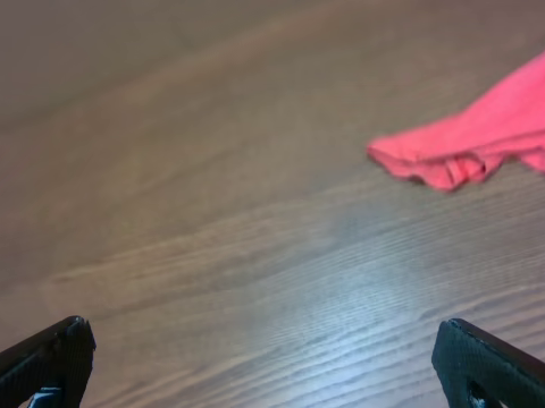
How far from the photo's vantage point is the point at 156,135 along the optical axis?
1.899ft

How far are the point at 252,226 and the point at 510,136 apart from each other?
0.963 ft

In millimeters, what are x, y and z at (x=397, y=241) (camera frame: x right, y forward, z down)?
(130, 385, 39)

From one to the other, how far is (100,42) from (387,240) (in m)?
0.57

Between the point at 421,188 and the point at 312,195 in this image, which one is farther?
the point at 312,195

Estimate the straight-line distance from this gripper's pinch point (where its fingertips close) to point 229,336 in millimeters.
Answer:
316

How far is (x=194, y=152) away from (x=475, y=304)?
1.295 feet

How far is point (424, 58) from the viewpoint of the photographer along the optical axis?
49.3cm

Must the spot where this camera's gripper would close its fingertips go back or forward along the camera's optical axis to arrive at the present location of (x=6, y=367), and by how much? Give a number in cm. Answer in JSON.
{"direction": "back", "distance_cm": 3.1}

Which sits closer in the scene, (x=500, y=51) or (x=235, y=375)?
(x=235, y=375)

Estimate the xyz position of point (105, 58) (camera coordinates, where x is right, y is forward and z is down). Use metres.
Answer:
(-0.299, 0.645, -0.260)

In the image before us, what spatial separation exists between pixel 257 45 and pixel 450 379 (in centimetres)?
60.8

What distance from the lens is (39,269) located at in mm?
515

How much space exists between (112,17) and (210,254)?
1.428 ft

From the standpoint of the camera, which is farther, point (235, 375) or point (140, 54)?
point (140, 54)

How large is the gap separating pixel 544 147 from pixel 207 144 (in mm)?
404

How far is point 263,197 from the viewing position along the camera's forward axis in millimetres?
461

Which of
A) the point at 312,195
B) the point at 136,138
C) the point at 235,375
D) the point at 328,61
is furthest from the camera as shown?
the point at 136,138

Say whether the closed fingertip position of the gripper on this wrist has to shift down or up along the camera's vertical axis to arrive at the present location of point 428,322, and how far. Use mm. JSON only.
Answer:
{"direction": "down", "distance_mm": 75}

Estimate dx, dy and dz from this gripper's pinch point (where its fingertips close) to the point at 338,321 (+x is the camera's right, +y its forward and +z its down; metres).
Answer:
(0.068, 0.270, 0.081)

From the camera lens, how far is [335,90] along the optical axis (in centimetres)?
51.2

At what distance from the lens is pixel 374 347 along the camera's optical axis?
0.34m

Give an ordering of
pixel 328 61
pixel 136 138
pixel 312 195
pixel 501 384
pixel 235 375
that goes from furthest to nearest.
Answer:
pixel 136 138
pixel 328 61
pixel 312 195
pixel 235 375
pixel 501 384

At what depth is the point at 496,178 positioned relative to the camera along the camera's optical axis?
0.39 meters

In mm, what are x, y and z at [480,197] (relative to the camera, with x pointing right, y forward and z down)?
(214, 382, -6)

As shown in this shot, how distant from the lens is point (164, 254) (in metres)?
0.46

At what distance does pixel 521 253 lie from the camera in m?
0.35
